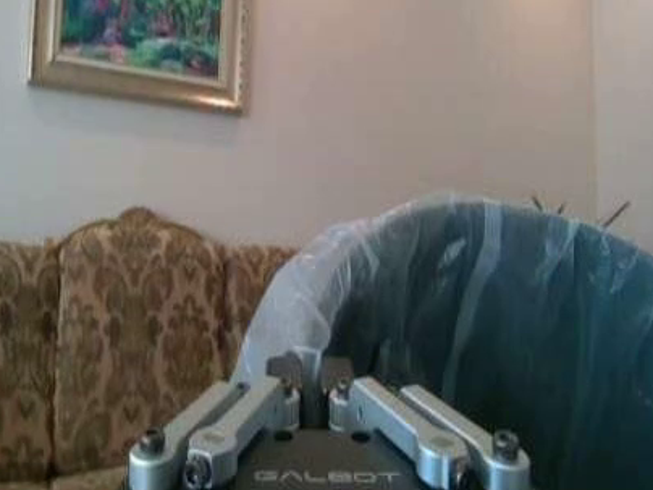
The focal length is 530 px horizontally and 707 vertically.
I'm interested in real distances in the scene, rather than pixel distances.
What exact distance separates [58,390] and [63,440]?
106 millimetres

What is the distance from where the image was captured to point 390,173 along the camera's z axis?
8.020ft

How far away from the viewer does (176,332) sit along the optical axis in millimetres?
1648

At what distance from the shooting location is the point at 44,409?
1448mm

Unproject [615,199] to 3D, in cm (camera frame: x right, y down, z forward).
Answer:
(159.6, -19.8, 303.2)

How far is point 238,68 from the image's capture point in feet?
6.789

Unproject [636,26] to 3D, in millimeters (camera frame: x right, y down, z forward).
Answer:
(1697, -907, 2954)

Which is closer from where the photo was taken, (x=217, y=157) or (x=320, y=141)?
(x=217, y=157)

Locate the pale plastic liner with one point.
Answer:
(317, 290)

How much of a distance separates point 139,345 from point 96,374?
13.9cm

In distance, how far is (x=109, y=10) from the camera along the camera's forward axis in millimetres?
1838

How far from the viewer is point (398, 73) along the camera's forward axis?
2.478m

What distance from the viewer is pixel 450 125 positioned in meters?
2.623

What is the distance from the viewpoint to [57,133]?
1767 millimetres

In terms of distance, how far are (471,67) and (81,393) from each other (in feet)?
7.017

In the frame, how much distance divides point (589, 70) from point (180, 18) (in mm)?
2429

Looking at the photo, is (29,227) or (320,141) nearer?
(29,227)

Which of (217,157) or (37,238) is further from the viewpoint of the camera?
(217,157)
